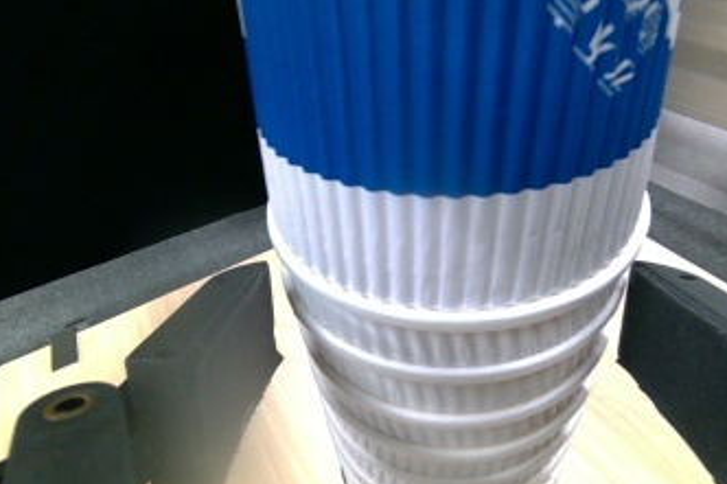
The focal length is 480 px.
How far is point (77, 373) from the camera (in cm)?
40.3
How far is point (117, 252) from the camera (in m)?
1.448
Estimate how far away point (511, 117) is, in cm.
5.3
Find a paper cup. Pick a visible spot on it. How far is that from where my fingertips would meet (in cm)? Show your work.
Where the fingertips would meet: pixel (441, 296), depth ≈ 11.2 cm
Paper cup: pixel (458, 112), depth ≈ 5.3 cm
Forward = object depth − fingertip depth = 5.3 − 11.2 = -5.9 cm
Right of the fingertips ≈ -0.3 cm
Down from the fingertips ≈ -2.5 cm
Straight-line distance = √(forward² + right² + down²) = √((-5.9)² + (-0.3)² + (-2.5)²) = 6.4 cm
